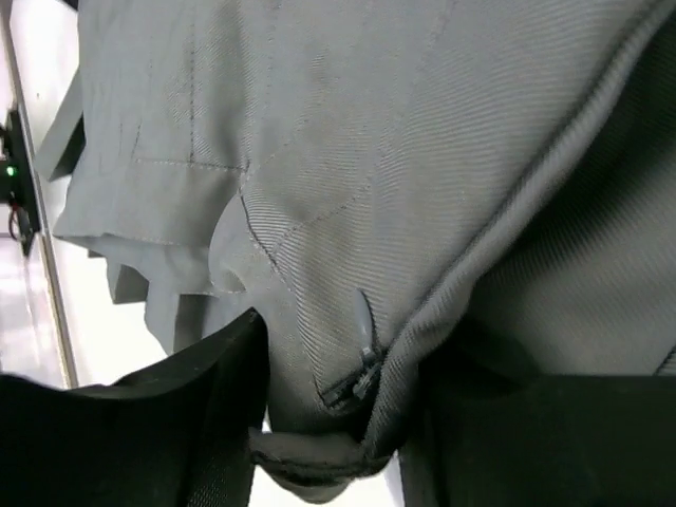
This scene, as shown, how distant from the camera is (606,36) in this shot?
66 mm

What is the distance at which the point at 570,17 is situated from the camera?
0.222 feet

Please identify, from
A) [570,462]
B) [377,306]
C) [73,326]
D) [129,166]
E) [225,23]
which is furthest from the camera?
[73,326]

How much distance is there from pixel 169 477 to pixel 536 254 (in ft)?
0.283

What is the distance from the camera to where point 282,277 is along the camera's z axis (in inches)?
4.29

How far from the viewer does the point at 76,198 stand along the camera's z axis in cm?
28.6

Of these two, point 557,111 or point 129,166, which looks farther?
point 129,166

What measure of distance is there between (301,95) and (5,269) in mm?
774

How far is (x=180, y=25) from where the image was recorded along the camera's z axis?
0.187m

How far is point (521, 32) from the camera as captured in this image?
7.3cm

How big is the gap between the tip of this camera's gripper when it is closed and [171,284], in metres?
0.106

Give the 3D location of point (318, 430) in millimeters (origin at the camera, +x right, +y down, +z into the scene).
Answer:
(-7, 44, 102)

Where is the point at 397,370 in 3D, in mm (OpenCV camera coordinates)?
(11, 26, 89)

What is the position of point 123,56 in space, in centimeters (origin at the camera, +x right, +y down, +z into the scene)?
(-12.8, -11.1, 23.4)

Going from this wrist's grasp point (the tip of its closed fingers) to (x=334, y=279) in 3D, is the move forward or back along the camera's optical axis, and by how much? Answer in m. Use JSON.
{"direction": "back", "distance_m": 0.049}

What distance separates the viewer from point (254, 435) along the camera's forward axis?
0.101m

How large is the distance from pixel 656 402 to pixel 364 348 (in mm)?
65

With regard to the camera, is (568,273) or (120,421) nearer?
(120,421)

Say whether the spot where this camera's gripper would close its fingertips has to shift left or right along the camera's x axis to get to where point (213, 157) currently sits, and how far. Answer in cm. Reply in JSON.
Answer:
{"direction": "left", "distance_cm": 5.2}

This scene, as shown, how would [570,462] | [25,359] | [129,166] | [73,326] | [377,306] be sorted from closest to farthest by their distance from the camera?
1. [570,462]
2. [377,306]
3. [129,166]
4. [73,326]
5. [25,359]

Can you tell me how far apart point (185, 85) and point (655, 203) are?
180 mm

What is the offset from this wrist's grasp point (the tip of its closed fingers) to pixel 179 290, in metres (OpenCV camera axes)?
(-0.079, 0.001, 0.059)

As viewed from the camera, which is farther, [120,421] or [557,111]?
[557,111]

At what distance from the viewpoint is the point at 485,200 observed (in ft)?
0.252

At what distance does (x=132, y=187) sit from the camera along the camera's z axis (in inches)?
8.48

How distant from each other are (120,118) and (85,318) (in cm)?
26.6

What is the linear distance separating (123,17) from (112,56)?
0.023 meters
